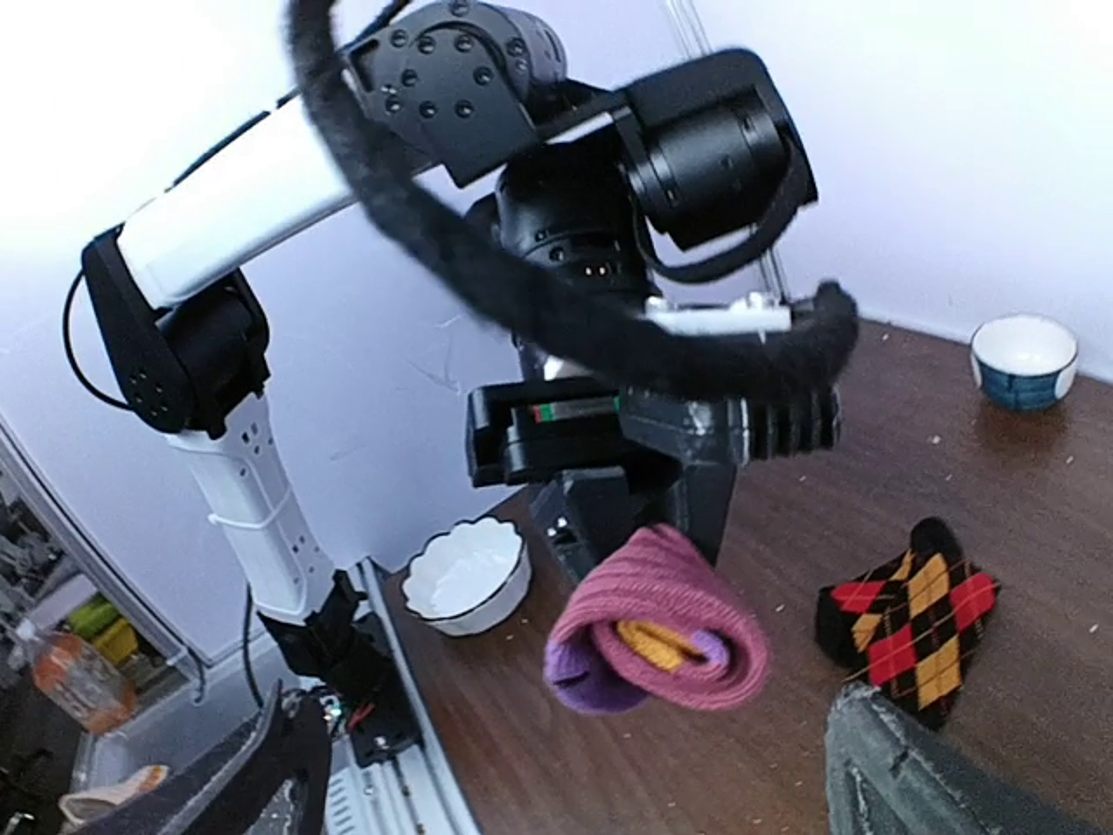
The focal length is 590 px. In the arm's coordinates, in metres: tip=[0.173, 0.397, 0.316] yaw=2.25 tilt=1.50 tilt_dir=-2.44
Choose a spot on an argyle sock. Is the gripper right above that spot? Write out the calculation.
Argyle sock: pixel (901, 625)
Spot straight below the gripper: below the image
Offset right in the image ≈ 0.136 m
Offset up in the image ≈ 0.189 m
Image right, in the arm's axes = (cos(yaw), sin(yaw)) = (cos(2.25), sin(2.25)) = (-0.628, 0.778)
Image up, in the arm's axes = (-sin(yaw), cos(yaw)) = (-0.778, -0.628)
Move = offset right · image right + offset up · image up = 0.136 · (-0.628, 0.778) + 0.189 · (-0.778, -0.628) = (-0.232, -0.013) m
Target = tip + move = (0.173, 0.397) + (-0.232, -0.013) = (-0.059, 0.384) m
Distance to move = √((-0.232)² + (-0.013)²) = 0.232 m
Lined up (within 0.02 m)? 0.232 ≥ 0.02, so no
